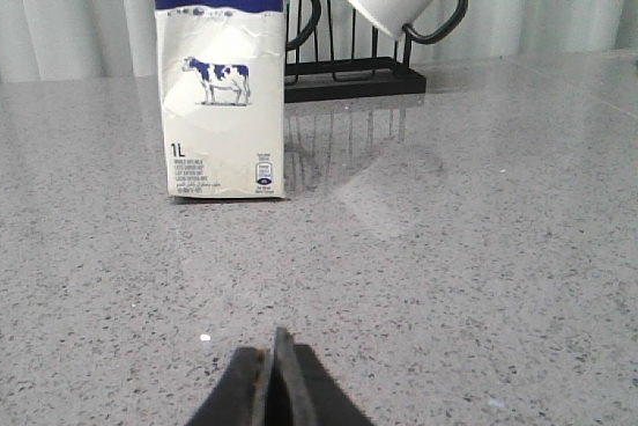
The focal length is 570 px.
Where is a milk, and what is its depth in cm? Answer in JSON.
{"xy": [220, 49], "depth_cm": 31.6}
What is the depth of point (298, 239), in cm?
31.5
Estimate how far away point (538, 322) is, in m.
0.236
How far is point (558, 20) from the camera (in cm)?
74.9
